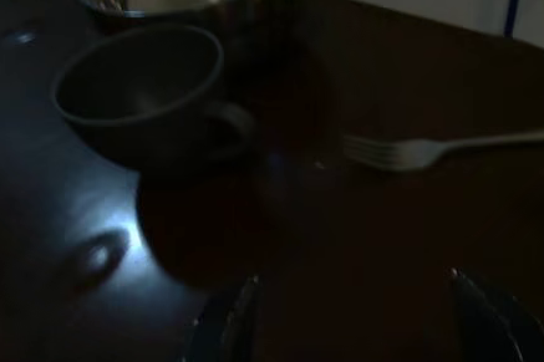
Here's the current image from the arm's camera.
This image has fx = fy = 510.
> How wide does the hand have to open to take the dark cup?
8.4 centimeters
